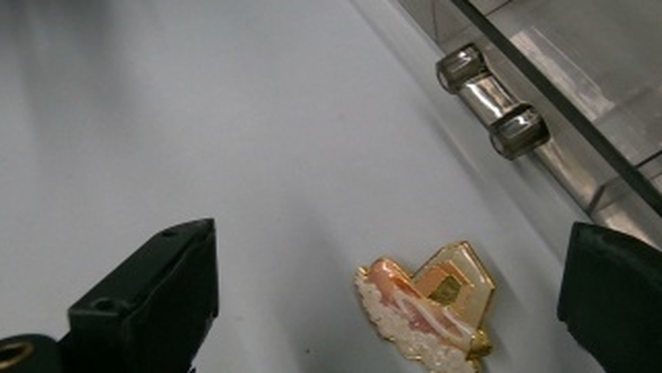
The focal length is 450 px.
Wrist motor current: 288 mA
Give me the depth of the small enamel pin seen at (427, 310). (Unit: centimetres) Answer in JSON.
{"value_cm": 10.6}
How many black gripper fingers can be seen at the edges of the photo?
Two black gripper fingers can be seen.
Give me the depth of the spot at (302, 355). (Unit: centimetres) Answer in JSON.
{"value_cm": 11.7}
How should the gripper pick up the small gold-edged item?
Grip it gently by its edges.
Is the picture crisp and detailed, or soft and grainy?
The picture is rather soft and grainy.
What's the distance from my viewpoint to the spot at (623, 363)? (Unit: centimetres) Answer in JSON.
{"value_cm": 7.0}
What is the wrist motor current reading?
288 mA
